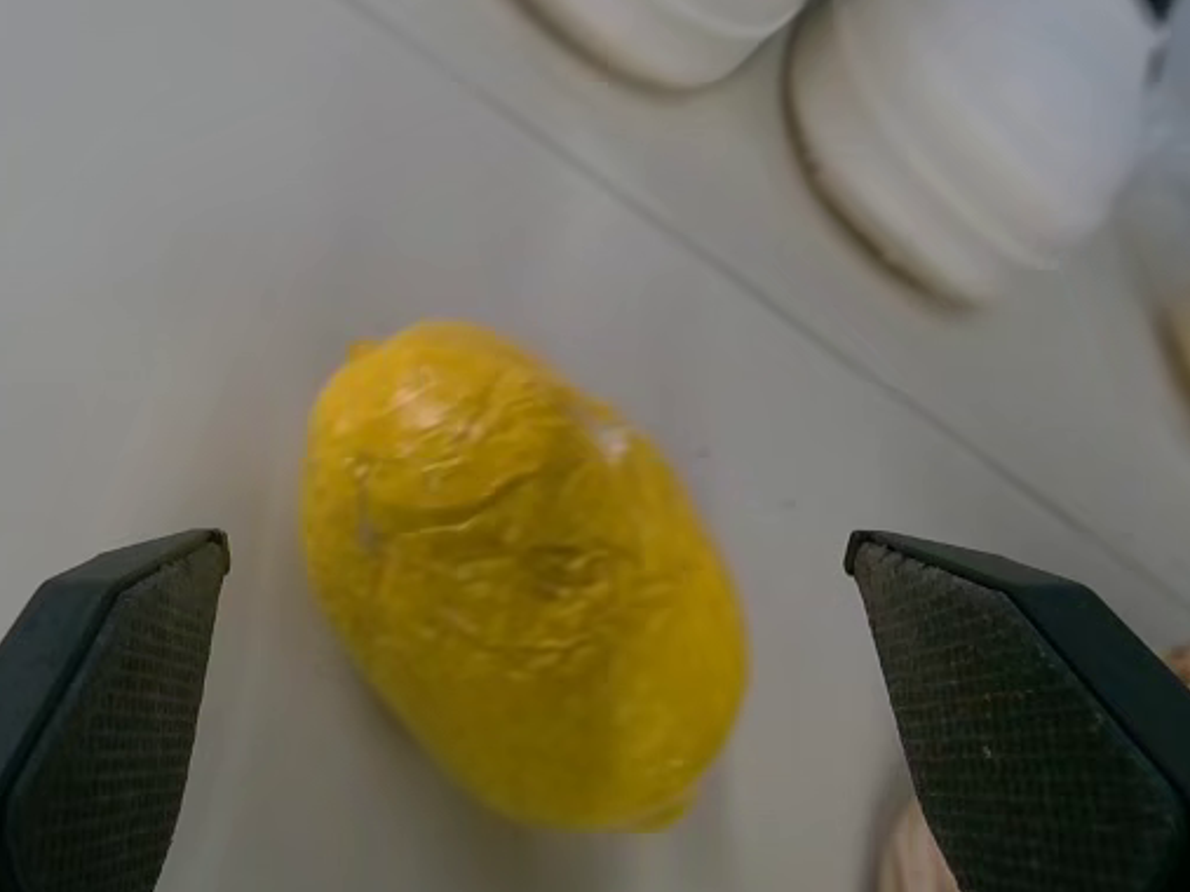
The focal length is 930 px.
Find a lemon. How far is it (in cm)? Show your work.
Pixel: (522, 578)
Edge pixels: (340, 369), (696, 778)
Size in the image = √((696 − 340)² + (778 − 369)²) = 542 px
Physical size ≈ 7.5 cm
Depth = focal length × physical size / size in the image = 930 × 7.5 / 542 = 12.9 cm
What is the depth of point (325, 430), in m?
0.129
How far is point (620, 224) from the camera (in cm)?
23.2
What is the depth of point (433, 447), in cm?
12.0
